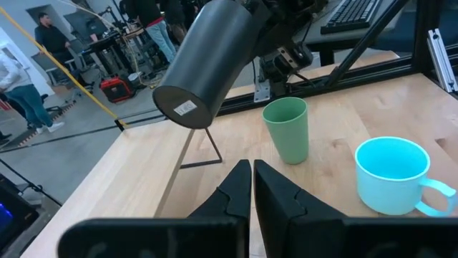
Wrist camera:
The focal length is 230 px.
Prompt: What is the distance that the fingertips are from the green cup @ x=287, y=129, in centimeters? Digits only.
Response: 32.6

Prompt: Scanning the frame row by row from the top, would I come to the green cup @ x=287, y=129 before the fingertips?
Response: yes

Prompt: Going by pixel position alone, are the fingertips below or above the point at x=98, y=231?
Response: above

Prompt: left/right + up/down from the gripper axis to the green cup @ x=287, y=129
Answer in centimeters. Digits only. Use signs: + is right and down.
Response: (9.1, 8.5)

